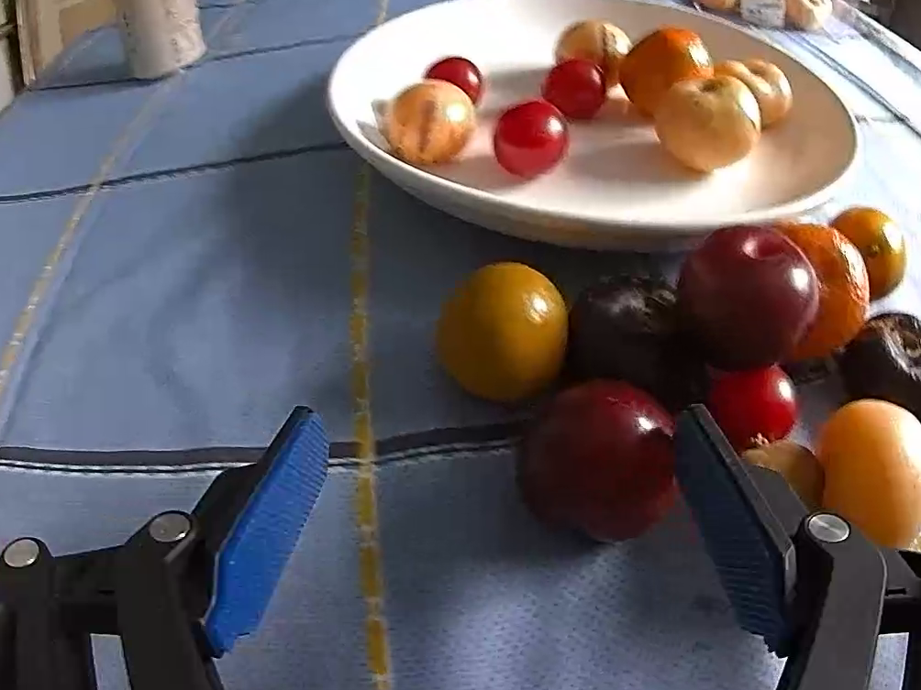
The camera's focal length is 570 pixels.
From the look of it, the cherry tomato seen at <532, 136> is 21.4 cm from the camera.
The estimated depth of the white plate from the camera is 22.5 cm.
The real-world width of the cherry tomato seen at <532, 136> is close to 3.1 cm.
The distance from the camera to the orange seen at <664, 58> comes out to 24.4 cm.
